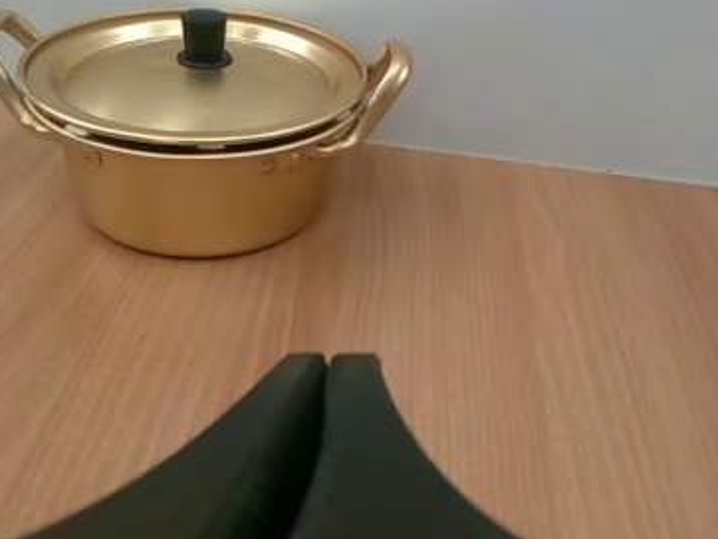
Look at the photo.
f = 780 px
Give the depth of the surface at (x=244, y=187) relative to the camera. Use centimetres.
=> 35.6
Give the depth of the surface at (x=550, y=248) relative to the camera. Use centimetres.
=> 41.7
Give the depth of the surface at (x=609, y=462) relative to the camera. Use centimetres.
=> 29.8
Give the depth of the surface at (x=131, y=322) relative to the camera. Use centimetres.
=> 34.7
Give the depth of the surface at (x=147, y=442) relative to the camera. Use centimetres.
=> 29.4
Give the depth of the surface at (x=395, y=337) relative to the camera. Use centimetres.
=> 34.9
